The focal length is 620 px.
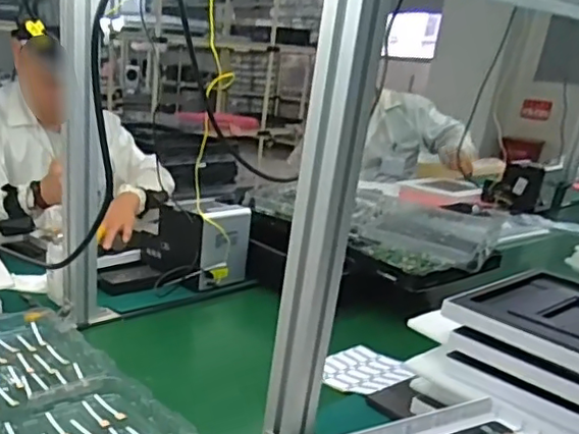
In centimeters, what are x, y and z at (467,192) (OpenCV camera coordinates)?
(57.2, -6.4, 226.2)

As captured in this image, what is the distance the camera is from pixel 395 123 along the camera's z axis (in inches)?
102.01

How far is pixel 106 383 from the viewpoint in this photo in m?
0.740

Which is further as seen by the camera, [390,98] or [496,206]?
[390,98]

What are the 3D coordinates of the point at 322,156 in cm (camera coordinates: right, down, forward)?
(2.6, -5.1, 59.0)

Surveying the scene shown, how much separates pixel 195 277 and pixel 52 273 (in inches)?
10.28

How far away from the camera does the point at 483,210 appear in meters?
2.097

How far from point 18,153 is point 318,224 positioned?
97.6 cm

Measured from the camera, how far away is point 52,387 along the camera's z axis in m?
0.724

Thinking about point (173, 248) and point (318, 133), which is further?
point (173, 248)

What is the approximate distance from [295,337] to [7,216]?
768mm

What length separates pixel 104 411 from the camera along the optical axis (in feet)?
2.291

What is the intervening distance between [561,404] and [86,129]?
0.687m

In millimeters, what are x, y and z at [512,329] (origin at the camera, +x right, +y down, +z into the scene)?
(247, 133, 755)

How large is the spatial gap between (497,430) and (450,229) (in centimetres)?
76.7

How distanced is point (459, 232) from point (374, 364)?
1.715 ft

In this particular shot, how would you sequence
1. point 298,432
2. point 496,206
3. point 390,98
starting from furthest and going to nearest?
point 390,98 > point 496,206 > point 298,432

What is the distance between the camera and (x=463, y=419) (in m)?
0.690

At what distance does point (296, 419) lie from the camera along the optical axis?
0.653m

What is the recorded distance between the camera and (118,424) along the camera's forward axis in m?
0.678

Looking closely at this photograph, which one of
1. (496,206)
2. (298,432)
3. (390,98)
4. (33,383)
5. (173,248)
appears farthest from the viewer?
(390,98)

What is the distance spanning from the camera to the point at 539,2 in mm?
2064
